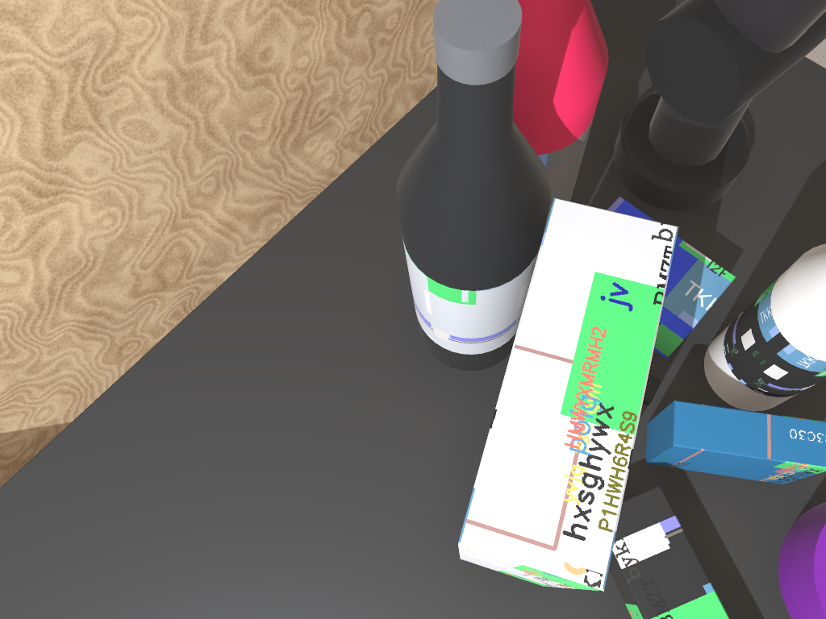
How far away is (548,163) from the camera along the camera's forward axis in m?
0.40

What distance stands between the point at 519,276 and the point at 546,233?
6.4cm

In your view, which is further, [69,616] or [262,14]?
[262,14]

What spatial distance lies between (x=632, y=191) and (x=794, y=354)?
0.655 feet

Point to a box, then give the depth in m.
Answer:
(571,400), 0.279 m

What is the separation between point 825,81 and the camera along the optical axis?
0.57 m

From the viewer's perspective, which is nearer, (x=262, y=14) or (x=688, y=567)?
(x=688, y=567)

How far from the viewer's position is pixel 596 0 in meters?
0.62

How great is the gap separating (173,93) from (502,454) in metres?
0.44

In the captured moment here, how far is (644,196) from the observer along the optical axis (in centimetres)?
53.3

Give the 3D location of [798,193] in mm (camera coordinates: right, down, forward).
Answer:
(296, -89, 536)

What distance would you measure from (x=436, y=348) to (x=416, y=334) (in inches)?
1.49

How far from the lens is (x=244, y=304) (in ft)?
1.75

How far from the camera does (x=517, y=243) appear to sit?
12.92 inches

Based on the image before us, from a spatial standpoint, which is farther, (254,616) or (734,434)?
(254,616)

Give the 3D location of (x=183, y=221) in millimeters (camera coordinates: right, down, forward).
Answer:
(-226, -87, 689)

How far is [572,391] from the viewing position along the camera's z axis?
280 mm

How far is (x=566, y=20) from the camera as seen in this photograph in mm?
324
